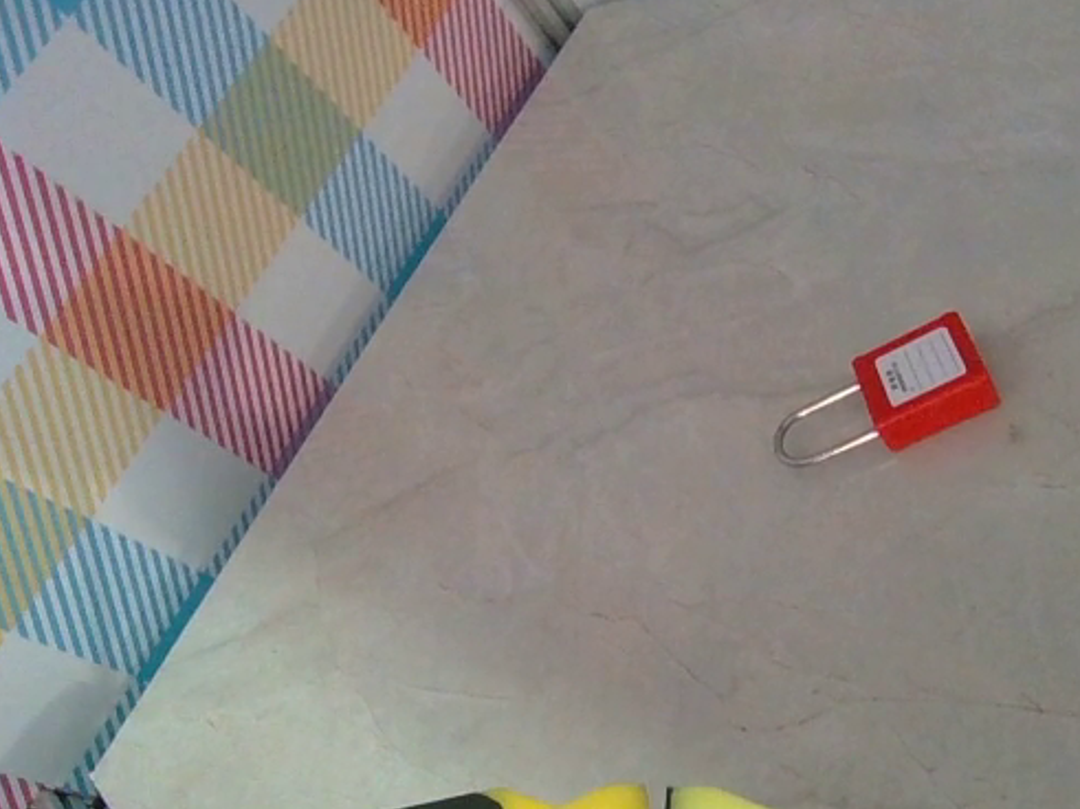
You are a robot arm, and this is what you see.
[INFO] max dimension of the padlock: 9.2 cm
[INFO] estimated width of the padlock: 4.1 cm
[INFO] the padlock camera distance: 32.6 cm
